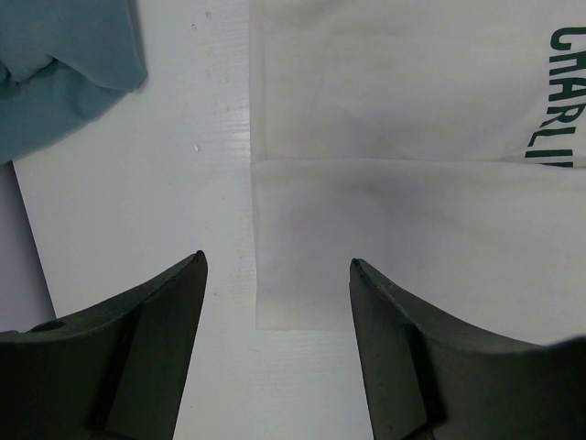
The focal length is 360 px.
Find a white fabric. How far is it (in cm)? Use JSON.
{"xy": [450, 80], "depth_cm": 23.1}
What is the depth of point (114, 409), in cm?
7.5
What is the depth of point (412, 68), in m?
0.233
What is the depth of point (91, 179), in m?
0.280
